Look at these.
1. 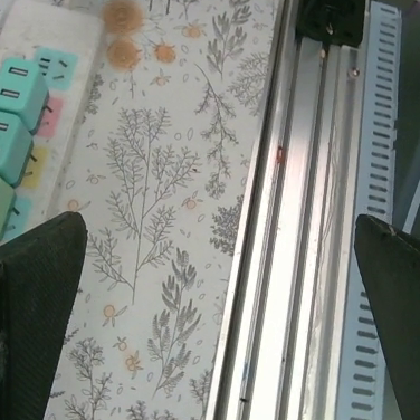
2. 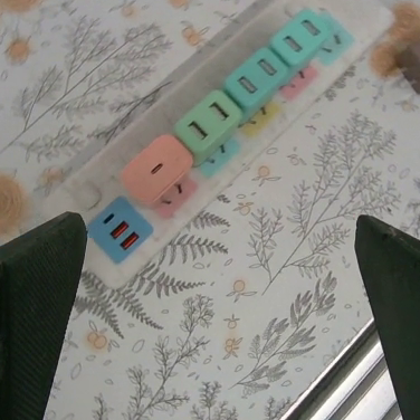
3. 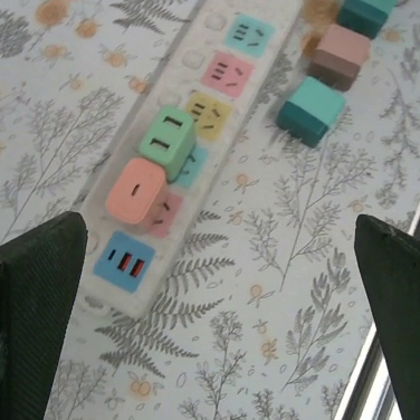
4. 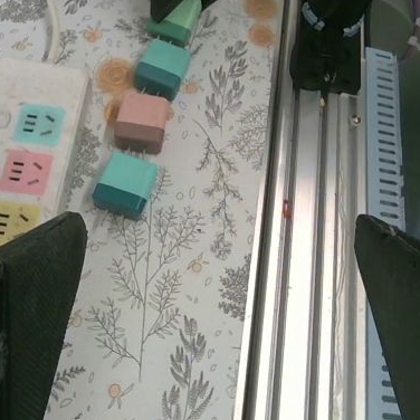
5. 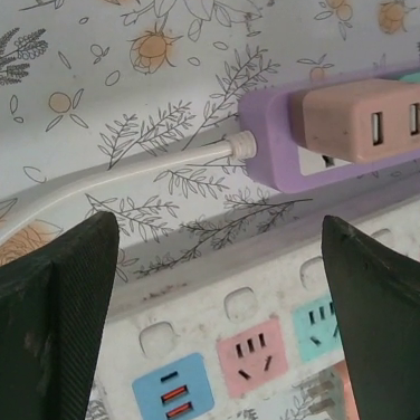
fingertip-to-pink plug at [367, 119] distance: 2.6 in
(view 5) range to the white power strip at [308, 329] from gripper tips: 4.4 in
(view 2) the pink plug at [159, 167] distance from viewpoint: 10.3 in
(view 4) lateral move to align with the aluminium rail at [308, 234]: right by 3.2 in
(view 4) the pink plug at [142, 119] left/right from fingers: left by 2.5 in
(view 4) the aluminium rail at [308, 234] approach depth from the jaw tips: 4.8 in
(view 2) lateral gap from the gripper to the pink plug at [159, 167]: left by 1.4 in
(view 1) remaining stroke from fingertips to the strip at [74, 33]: 9.5 in
